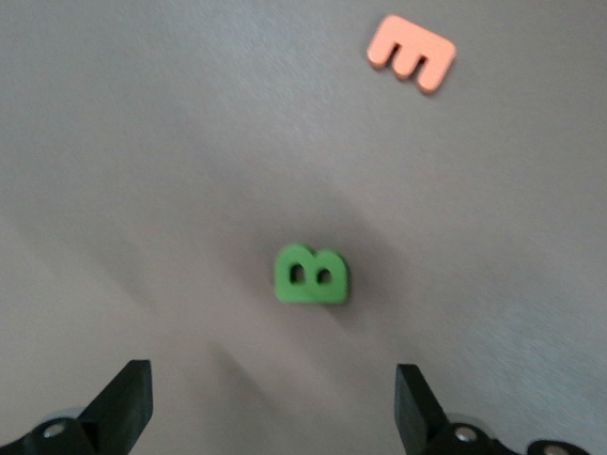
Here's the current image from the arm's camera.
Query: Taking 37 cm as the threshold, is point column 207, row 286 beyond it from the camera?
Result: Nope
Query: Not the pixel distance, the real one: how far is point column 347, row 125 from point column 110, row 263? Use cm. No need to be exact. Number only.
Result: 13
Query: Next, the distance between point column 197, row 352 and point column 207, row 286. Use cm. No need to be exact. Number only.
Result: 3
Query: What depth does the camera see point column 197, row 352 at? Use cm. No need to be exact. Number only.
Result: 20
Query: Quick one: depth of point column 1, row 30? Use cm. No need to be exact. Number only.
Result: 20
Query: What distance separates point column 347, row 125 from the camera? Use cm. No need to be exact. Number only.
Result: 18
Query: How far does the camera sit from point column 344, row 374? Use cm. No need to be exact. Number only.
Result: 19
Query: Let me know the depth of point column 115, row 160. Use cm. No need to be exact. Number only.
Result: 20
